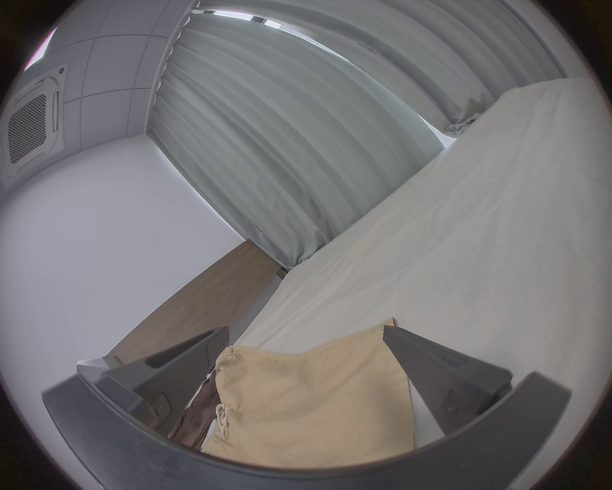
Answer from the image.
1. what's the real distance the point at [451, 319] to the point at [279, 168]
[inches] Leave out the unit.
45.1
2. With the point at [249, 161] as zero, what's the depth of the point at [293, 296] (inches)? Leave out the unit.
-12.8
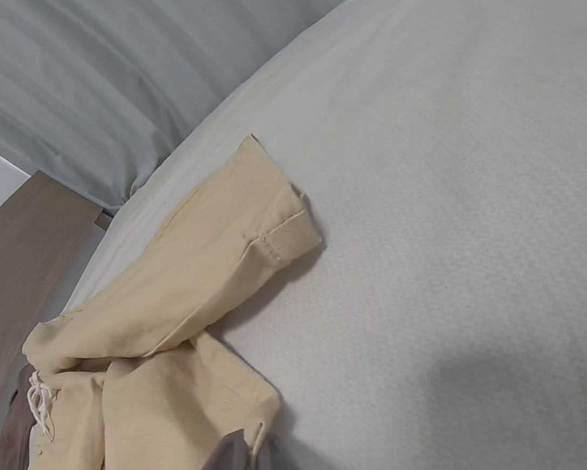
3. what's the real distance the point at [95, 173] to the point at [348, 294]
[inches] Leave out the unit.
55.7
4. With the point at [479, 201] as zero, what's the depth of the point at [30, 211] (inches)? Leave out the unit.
31.7
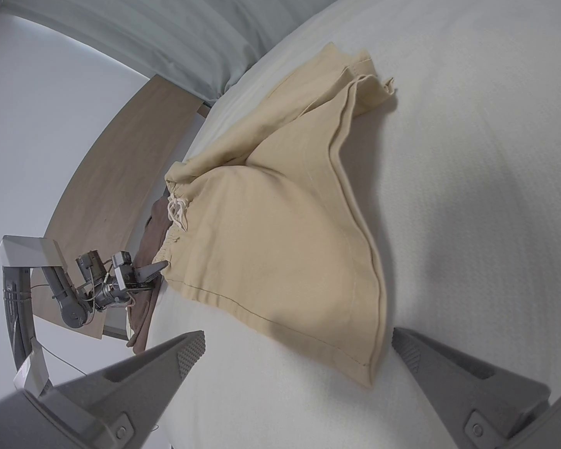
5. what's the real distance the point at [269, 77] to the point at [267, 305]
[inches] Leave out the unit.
22.1
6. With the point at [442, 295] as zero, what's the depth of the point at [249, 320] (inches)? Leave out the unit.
3.4
